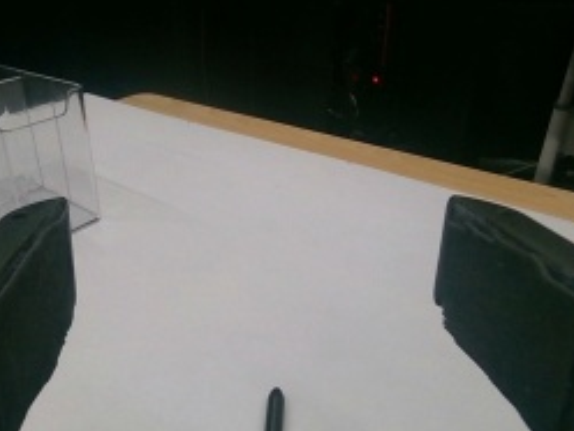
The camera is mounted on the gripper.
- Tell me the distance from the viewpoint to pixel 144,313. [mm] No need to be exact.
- 274 mm.
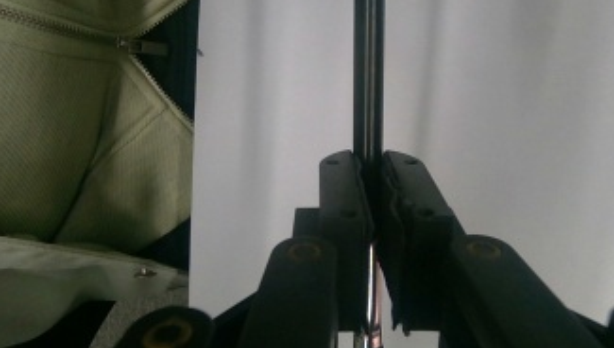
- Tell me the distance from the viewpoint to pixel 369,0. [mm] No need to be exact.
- 88 mm.
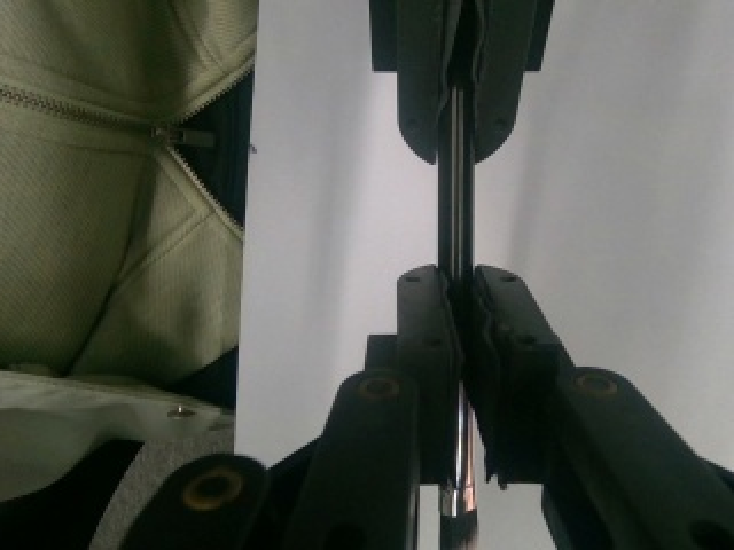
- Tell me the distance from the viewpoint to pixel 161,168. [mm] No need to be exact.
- 267 mm.
